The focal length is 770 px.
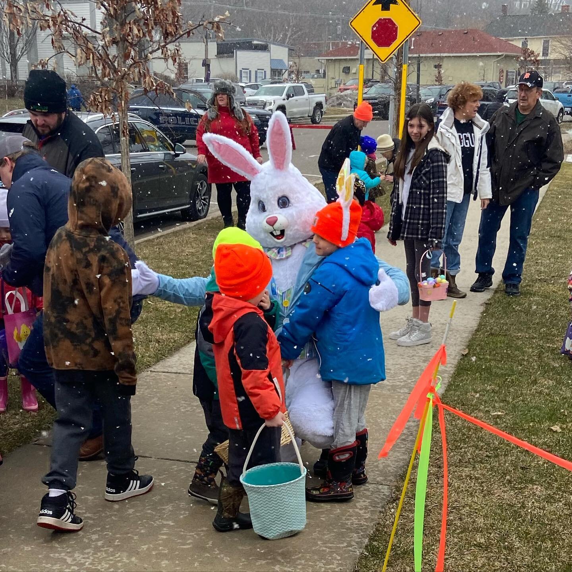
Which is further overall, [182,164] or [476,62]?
[476,62]

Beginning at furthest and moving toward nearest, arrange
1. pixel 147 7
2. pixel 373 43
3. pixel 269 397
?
pixel 373 43, pixel 147 7, pixel 269 397

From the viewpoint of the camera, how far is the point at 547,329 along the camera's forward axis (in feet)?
21.1

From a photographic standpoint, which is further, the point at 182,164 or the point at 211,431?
the point at 182,164

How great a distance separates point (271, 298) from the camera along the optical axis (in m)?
3.77

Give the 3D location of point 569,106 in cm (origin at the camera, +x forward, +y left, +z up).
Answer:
(3953, -1461, 926)

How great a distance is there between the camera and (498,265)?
8.71m

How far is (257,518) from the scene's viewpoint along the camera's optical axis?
3.24m

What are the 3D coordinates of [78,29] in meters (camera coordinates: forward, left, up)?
(7.34, 1.98, 2.46)

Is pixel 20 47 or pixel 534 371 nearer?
pixel 534 371

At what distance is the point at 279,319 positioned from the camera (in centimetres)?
390

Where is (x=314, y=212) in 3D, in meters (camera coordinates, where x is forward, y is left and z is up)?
(3.98, -0.15, 0.38)

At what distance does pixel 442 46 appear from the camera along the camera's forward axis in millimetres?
71000

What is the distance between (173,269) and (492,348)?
11.9 ft

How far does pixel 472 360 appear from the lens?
5699mm

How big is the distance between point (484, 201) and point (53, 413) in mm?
4409

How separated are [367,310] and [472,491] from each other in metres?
1.08

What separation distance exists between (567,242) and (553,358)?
4512 millimetres

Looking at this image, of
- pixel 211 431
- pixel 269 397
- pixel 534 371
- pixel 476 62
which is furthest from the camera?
pixel 476 62

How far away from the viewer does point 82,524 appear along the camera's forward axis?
3455 millimetres

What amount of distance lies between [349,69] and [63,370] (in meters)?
79.4

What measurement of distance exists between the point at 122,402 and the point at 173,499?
56 cm

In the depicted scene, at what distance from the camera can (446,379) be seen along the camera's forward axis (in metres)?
5.33
